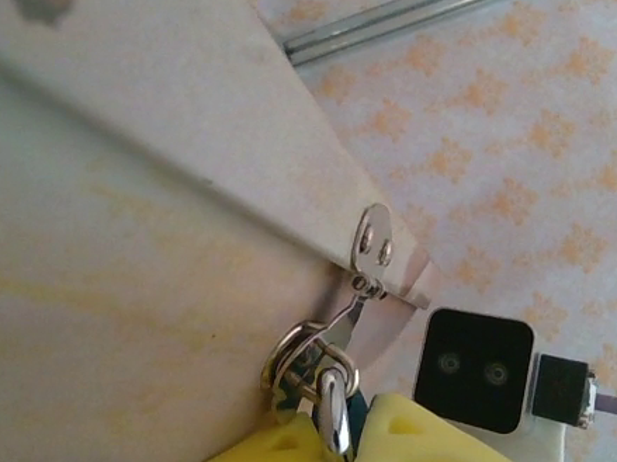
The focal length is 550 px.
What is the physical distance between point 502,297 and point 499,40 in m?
0.32

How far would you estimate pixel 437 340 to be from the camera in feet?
0.70

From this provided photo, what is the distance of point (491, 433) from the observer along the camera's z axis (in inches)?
7.98

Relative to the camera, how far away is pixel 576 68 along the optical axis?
640 mm

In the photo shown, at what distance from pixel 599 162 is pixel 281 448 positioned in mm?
654

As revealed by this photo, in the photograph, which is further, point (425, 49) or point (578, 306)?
point (425, 49)

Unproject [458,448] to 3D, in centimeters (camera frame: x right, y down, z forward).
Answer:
(2.1, 3.0, 7.5)

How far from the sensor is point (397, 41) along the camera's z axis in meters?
0.72

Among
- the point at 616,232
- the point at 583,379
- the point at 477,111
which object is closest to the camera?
the point at 583,379

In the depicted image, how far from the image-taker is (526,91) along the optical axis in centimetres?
66.0

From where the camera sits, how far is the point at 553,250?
2.099 feet

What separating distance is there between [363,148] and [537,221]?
0.790 feet

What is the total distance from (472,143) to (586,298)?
0.23 meters

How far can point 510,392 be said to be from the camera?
198mm

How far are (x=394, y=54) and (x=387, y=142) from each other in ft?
0.39

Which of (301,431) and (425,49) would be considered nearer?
(301,431)

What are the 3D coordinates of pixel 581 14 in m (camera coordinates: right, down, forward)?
(0.327, -0.259, 0.641)

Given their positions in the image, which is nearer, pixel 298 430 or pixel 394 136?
pixel 298 430

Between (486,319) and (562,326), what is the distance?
1.603 ft

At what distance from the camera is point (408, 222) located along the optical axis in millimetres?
707

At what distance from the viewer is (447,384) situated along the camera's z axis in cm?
20.8

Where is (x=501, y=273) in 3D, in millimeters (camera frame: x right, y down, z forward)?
(235, 51, 661)

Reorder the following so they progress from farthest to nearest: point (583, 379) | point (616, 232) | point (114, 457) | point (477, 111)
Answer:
1. point (477, 111)
2. point (616, 232)
3. point (583, 379)
4. point (114, 457)
